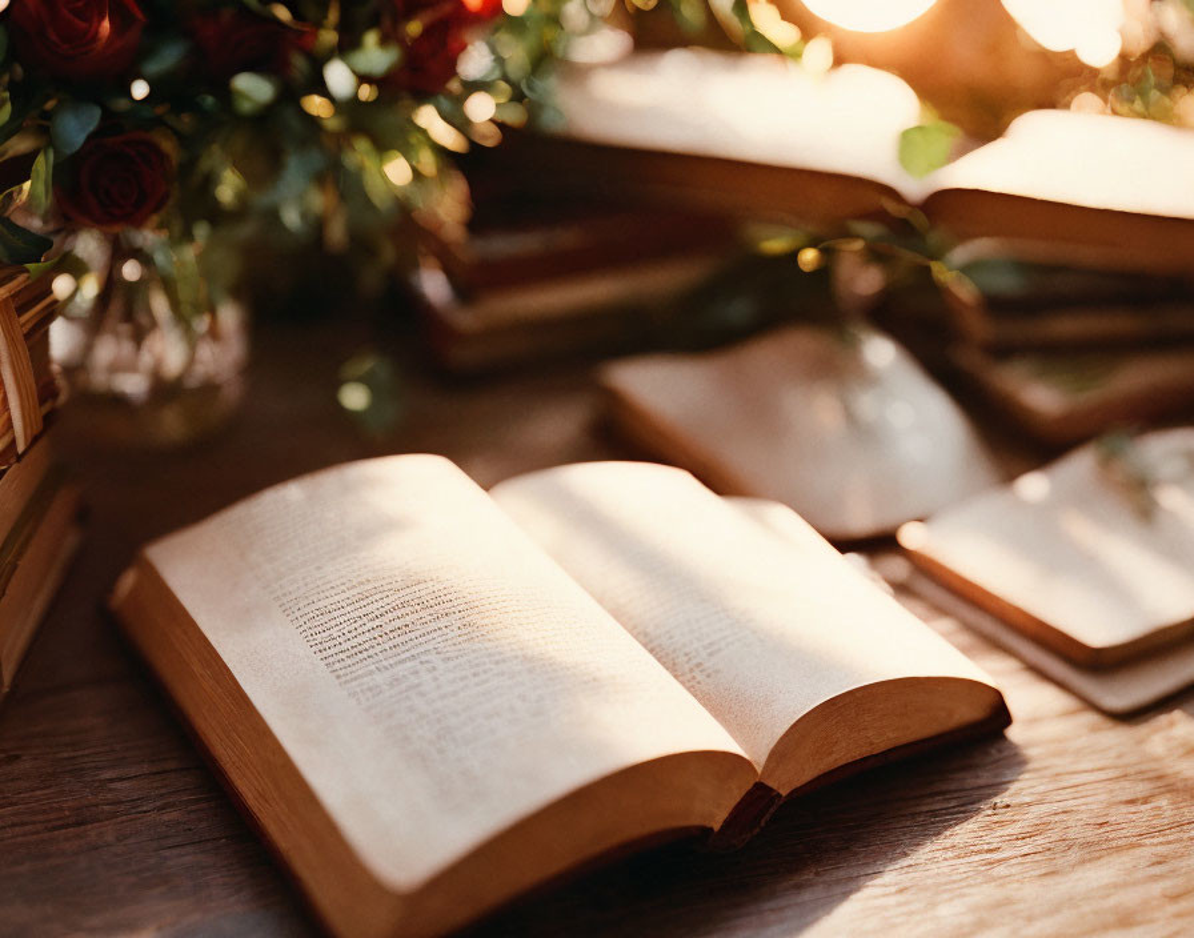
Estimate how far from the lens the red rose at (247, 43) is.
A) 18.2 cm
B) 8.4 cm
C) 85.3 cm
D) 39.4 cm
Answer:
C
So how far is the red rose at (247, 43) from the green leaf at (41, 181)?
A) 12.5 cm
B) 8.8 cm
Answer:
A
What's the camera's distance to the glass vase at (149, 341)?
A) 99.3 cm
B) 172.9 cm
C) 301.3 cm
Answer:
A
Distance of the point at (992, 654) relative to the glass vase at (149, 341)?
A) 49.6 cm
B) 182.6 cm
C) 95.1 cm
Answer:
A
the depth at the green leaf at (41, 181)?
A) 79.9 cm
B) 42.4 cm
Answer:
A
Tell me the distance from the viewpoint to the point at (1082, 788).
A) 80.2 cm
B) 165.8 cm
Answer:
A
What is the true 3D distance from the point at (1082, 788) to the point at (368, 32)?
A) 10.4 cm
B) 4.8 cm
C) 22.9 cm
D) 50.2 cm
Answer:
D
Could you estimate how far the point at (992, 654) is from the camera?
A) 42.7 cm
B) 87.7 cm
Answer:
B
